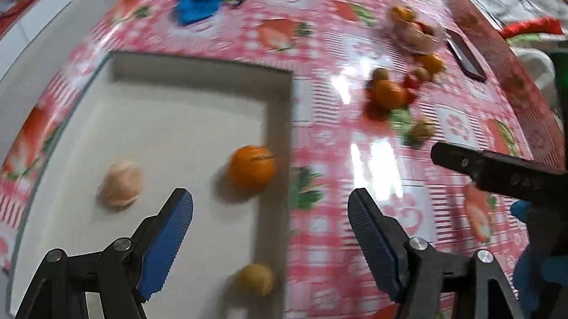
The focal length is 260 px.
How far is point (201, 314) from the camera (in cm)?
14.2
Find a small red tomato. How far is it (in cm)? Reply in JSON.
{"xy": [411, 81], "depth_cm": 30.1}
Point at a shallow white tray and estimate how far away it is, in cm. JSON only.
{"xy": [163, 113], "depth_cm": 24.1}
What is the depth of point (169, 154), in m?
0.215
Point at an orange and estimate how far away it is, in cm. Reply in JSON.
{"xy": [251, 169], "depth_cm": 18.7}
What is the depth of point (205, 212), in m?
0.190
